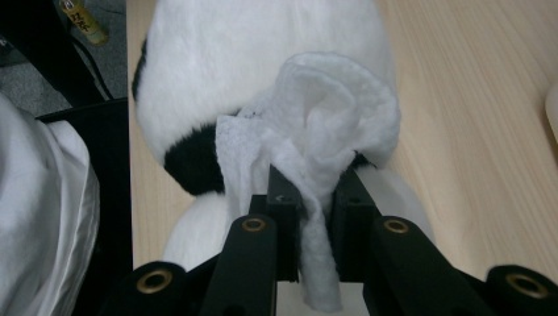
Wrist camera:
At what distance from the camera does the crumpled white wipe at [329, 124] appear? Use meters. 0.086 meters
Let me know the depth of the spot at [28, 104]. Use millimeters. 1028 millimeters
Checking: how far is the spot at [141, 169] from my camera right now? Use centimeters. 22.9 centimeters
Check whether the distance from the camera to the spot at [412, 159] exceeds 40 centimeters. Nope
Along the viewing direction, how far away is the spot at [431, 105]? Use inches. 9.6 inches
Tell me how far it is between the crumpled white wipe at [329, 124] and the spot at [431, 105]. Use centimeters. 20.0 centimeters
